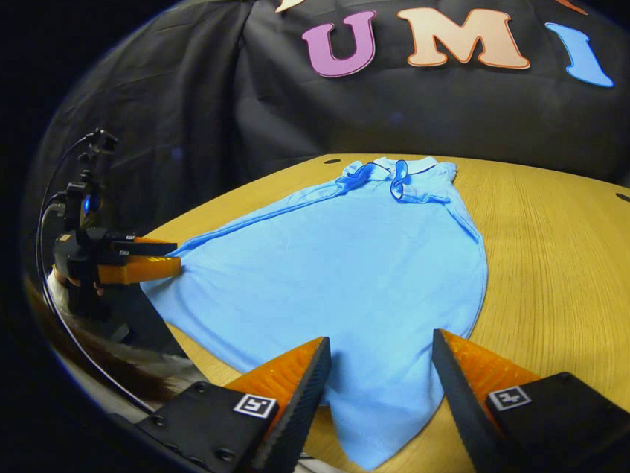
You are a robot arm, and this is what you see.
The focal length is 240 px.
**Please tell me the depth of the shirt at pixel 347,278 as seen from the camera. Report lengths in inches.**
About 9.2 inches.

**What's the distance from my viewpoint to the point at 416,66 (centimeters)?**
About 48.7 centimeters.

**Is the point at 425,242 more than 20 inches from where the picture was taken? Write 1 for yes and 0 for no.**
0

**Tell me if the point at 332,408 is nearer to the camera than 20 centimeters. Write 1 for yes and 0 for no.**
1

